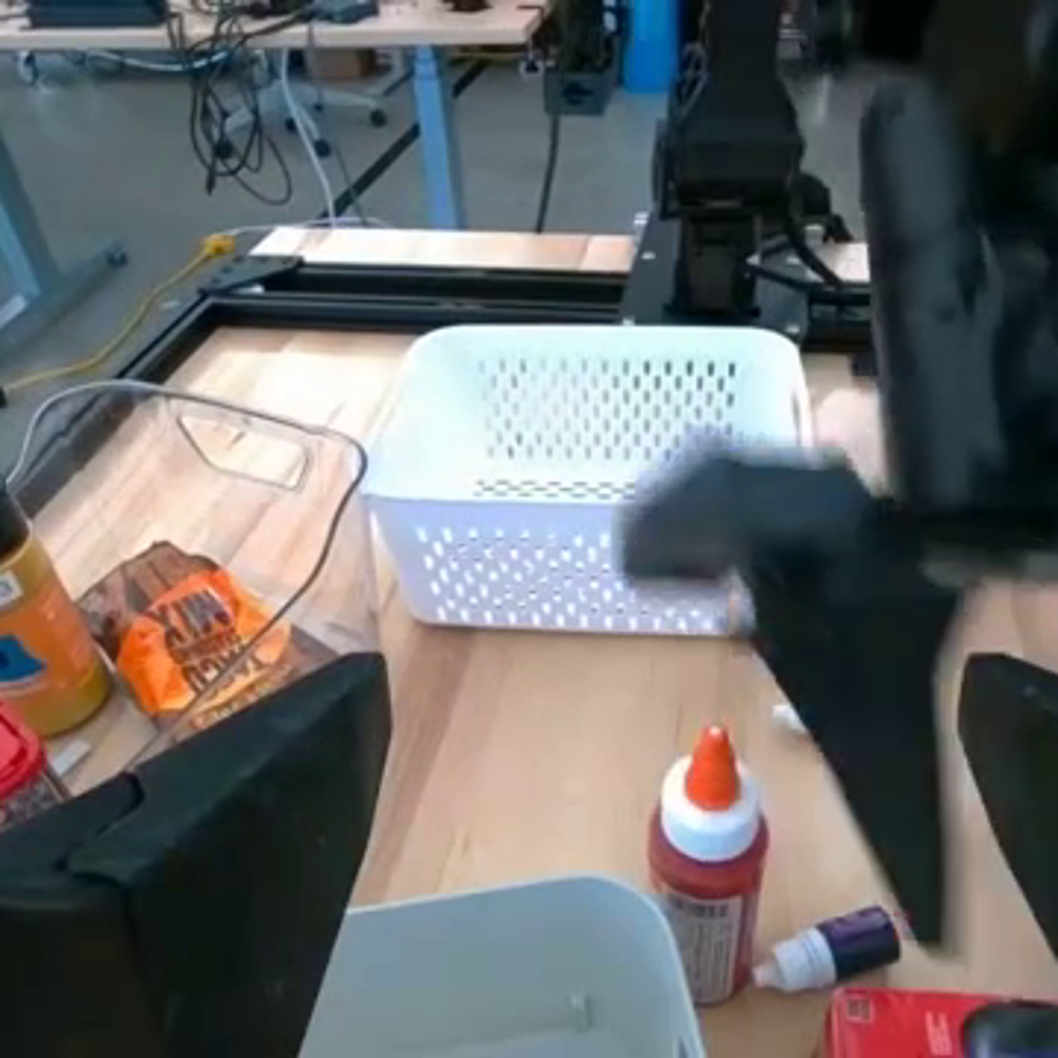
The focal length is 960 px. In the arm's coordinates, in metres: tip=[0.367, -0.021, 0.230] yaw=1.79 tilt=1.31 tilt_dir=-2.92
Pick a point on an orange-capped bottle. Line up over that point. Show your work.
Orange-capped bottle: at (706, 856)
Going straight down, the gripper lands: below the image
Error right in the image: about 0.018 m
Error up in the image: about 0.085 m
Image right, in the arm's axes = (cos(yaw), sin(yaw)) = (cos(1.79), sin(1.79)) = (-0.217, 0.976)
Image up, in the arm's axes = (-sin(yaw), cos(yaw)) = (-0.976, -0.217)
Move = error right * image right + error up * image up = 0.018 * (-0.217, 0.976) + 0.085 * (-0.976, -0.217) = (-0.087, -0.001) m
New position = tip + move = (0.367, -0.021) + (-0.087, -0.001) = (0.280, -0.022) m
Length of the move = sqrt((-0.087)^2 + (-0.001)^2) = 0.087 m
Lined up before moving (within 0.02 m)? 0.087 >= 0.02, so no
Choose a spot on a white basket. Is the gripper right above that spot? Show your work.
White basket: at (589, 474)
Going straight down, the gripper lands: below the image
Error right in the image: about -0.018 m
Error up in the image: about 0.384 m
Image right, in the arm's axes = (cos(yaw), sin(yaw)) = (cos(1.79), sin(1.79)) = (-0.217, 0.976)
Image up, in the arm's axes = (-sin(yaw), cos(yaw)) = (-0.976, -0.217)
Move = error right * image right + error up * image up = -0.018 * (-0.217, 0.976) + 0.384 * (-0.976, -0.217) = (-0.371, -0.101) m
New position = tip + move = (0.367, -0.021) + (-0.371, -0.101) = (-0.004, -0.122) m
Length of the move = sqrt((-0.371)^2 + (-0.101)^2) = 0.385 m
Lined up (within 0.02 m)? 0.385 >= 0.02, so no
